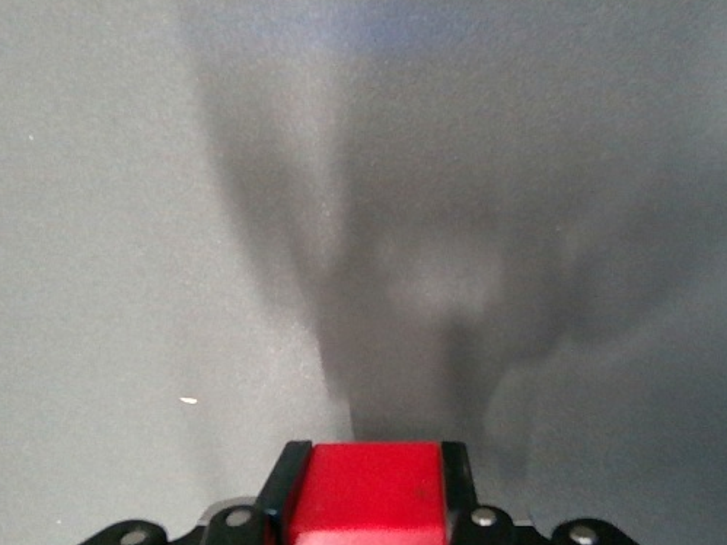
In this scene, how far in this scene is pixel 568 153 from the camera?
0.14m

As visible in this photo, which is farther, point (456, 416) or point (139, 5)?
point (456, 416)

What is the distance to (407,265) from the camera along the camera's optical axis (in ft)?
0.50

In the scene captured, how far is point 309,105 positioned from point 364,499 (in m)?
0.09

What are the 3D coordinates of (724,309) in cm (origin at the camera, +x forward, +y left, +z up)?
(14.9, -10.0, -1.0)

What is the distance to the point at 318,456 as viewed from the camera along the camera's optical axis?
144mm

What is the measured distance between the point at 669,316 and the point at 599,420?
40mm

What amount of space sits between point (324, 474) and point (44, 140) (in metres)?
0.11

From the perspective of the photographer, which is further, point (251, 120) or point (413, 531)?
point (251, 120)

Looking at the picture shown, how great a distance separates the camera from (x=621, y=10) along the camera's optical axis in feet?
0.40

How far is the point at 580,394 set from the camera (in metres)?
0.17

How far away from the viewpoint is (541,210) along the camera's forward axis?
0.14 m

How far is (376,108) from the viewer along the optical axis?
0.447 feet

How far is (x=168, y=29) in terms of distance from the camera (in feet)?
0.44

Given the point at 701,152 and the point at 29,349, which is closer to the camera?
the point at 701,152

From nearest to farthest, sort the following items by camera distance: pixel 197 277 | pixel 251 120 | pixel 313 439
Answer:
pixel 251 120 → pixel 197 277 → pixel 313 439

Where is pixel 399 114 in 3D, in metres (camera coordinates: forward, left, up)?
(0.136, -0.009, 0.038)

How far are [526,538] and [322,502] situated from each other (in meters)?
0.05

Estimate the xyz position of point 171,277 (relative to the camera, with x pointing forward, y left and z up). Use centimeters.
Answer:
(16.2, 5.4, -0.2)

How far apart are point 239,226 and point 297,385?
0.05 m

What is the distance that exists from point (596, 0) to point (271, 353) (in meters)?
0.12

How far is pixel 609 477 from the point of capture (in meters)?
0.18

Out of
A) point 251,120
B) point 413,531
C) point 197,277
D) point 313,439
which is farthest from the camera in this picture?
point 313,439
